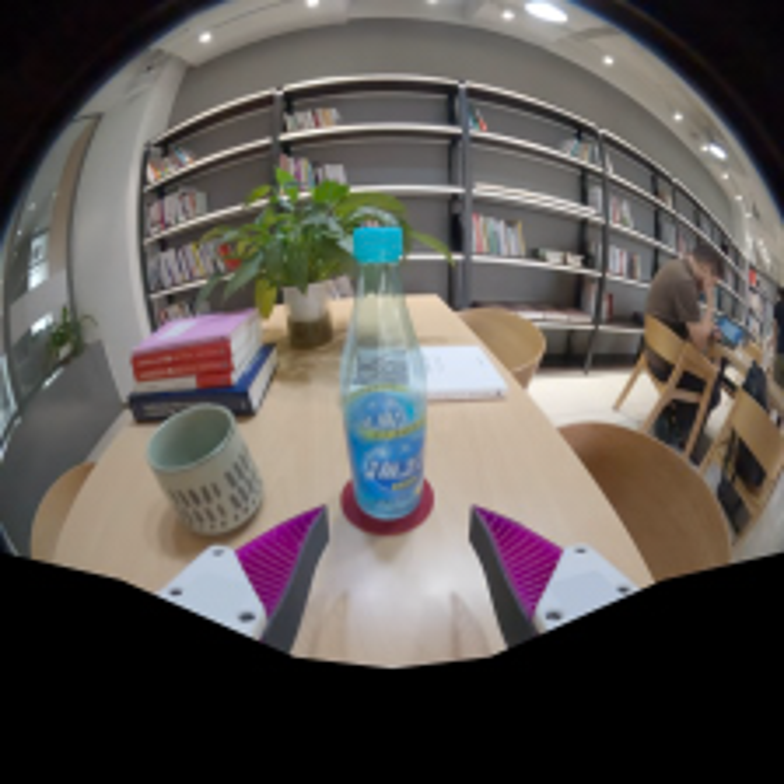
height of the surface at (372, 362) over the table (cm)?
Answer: It's 15.2 centimetres up.
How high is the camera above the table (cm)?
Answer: The camera is at 22.8 centimetres.
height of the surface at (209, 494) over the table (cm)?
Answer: Its height is 6.0 centimetres.
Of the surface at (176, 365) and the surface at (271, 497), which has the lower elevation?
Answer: The surface at (271, 497) is lower.
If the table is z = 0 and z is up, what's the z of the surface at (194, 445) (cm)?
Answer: Its height is 5.2 centimetres.
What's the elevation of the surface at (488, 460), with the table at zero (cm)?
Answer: It's 0.0 centimetres up.
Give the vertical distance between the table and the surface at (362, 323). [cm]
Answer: It's 17.4 centimetres up.
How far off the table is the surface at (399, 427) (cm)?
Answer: Its height is 10.7 centimetres.
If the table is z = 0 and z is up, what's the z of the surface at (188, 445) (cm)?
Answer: It's 5.7 centimetres up.
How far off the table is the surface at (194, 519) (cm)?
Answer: Its height is 3.7 centimetres.
